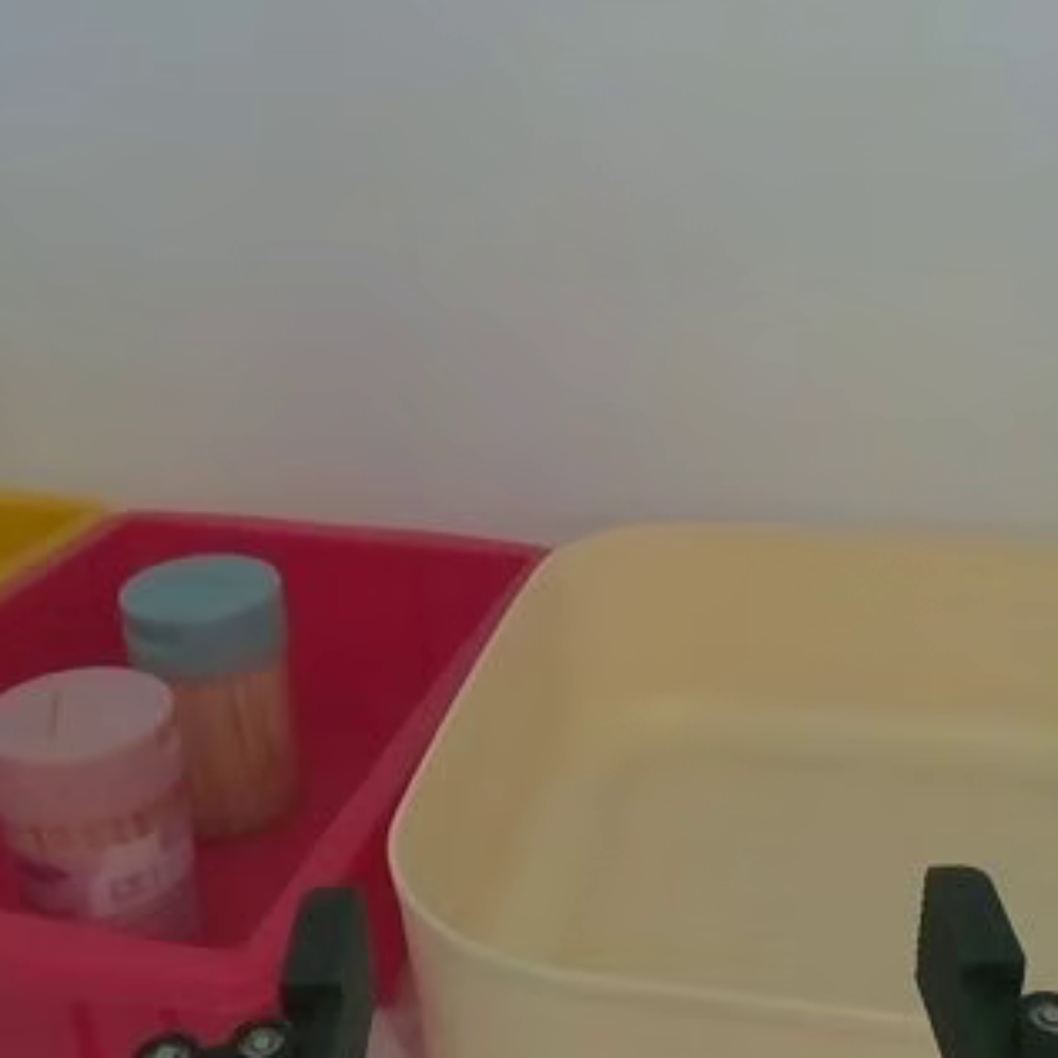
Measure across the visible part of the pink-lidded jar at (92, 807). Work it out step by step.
Physical size ≈ 4.6 cm
Edge pixels: (1, 820), (187, 795)
Size in the image = sqrt((187 - 1)^2 + (820 - 795)^2) = 188 px
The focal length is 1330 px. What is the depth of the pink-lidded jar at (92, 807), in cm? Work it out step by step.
Distance = focal length * physical size / size in the image = 1330 * 4.6 / 188 = 32.5 cm
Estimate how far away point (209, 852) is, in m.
0.429
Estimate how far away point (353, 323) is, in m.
0.537
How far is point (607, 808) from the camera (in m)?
0.454
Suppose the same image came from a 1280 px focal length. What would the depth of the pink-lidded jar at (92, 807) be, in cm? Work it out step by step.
Distance = focal length * physical size / size in the image = 1280 * 4.6 / 188 = 31.3 cm
